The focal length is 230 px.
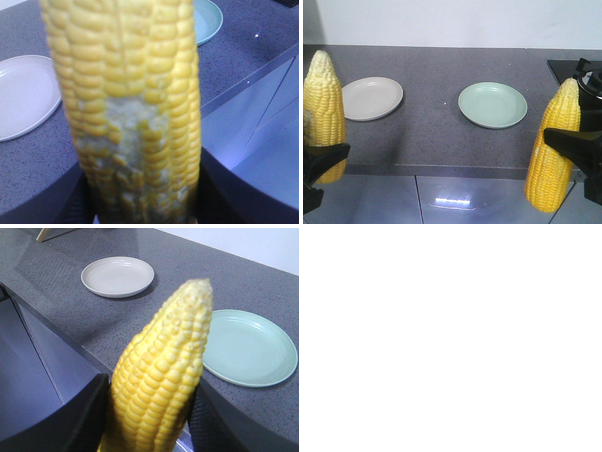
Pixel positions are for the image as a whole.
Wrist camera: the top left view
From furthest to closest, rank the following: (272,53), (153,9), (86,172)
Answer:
(272,53), (86,172), (153,9)

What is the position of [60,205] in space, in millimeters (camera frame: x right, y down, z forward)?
(-25, 31, 69)

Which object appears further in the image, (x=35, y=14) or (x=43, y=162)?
(x=35, y=14)

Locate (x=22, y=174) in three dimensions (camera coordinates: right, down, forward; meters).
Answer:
(-0.196, 0.116, 0.373)

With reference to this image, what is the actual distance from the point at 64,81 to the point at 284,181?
4.760 feet

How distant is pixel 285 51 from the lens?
0.54 m

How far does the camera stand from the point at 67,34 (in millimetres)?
65

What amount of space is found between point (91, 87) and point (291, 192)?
140.7cm

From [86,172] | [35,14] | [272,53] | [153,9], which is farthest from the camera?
[35,14]

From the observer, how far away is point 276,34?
561mm

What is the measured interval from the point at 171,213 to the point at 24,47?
1.918 feet

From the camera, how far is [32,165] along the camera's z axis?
383mm

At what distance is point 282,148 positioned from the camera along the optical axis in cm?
133.1

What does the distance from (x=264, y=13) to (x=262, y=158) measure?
0.95 metres

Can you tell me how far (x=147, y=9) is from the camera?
0.06 meters

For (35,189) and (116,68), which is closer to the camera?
(116,68)

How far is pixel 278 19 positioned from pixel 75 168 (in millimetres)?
677

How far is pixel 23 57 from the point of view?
19.87 inches

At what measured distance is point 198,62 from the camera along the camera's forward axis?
53.6cm

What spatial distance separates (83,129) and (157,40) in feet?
0.12

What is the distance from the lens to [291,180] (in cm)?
120.4

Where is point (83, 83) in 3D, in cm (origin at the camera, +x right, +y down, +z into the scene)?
(-1.8, -0.6, 7.0)

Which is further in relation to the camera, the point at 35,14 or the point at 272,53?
the point at 35,14
